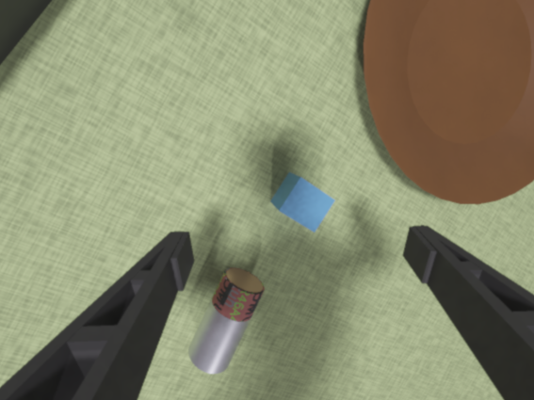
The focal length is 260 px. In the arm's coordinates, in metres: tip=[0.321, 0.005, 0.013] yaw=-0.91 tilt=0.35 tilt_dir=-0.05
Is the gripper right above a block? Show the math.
Block: at (301, 201)
Going straight down, the gripper lands at: (262, 199)
Gap right in the picture ≈ 0.018 m
Gap up in the picture ≈ 0.002 m
Picture right, in the arm's axes = (cos(yaw), sin(yaw)) = (cos(-0.91), sin(-0.91)) = (0.614, -0.790)
Picture up, in the arm's axes = (-sin(yaw), cos(yaw)) = (0.790, 0.614)
Move = gap right × picture right + gap up × picture up = 0.018 × (0.614, -0.790) + 0.002 × (0.790, 0.614) = (0.013, -0.013) m
New position = tip + move = (0.321, 0.005) + (0.013, -0.013) = (0.334, -0.008) m
Length of the move = √(0.013² + (-0.013)²) = 0.018 m
Lined up (within 0.02 m)? 0.018 < 0.02, so yes
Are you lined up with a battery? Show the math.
Battery: at (225, 320)
Going straight down, the gripper lands at: (262, 199)
Gap right in the picture ≈ -0.026 m
Gap up in the picture ≈ -0.060 m
Picture right, in the arm's axes = (cos(yaw), sin(yaw)) = (cos(-0.91), sin(-0.91)) = (0.614, -0.790)
Picture up, in the arm's axes = (-sin(yaw), cos(yaw)) = (0.790, 0.614)
Move = gap right × picture right + gap up × picture up = -0.026 × (0.614, -0.790) + (-0.060) × (0.790, 0.614) = (-0.063, -0.016) m
New position = tip + move = (0.321, 0.005) + (-0.063, -0.016) = (0.258, -0.011) m
Length of the move = √((-0.063)² + (-0.016)²) = 0.065 m
Lined up (within 0.02 m)? 0.065 ≥ 0.02, so no
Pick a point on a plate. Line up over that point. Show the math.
Plate: at (475, 66)
Going straight down, the gripper lands at: (262, 199)
Gap right in the picture ≈ 0.155 m
Gap up in the picture ≈ 0.086 m
Picture right, in the arm's axes = (cos(yaw), sin(yaw)) = (cos(-0.91), sin(-0.91)) = (0.614, -0.790)
Picture up, in the arm's axes = (-sin(yaw), cos(yaw)) = (0.790, 0.614)
Move = gap right × picture right + gap up × picture up = 0.155 × (0.614, -0.790) + 0.086 × (0.790, 0.614) = (0.163, -0.070) m
New position = tip + move = (0.321, 0.005) + (0.163, -0.070) = (0.484, -0.065) m
Length of the move = √(0.163² + (-0.070)²) = 0.177 m
Lined up before moving (within 0.02 m)? 0.177 ≥ 0.02, so no
